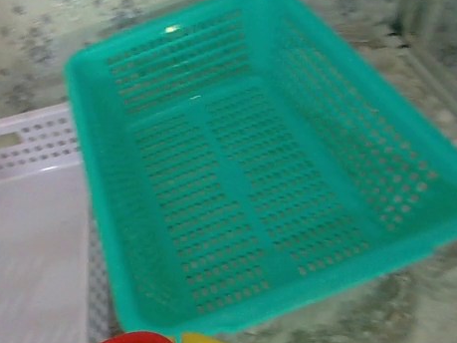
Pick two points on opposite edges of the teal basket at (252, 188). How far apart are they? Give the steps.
True span ≈ 26.1 cm
Edges: (94, 213), (402, 98)
Span in pixels = √((402 - 94)² + (213 - 98)²) = 329 px
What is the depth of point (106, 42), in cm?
43.4
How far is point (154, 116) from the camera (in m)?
0.499
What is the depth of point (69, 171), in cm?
47.9
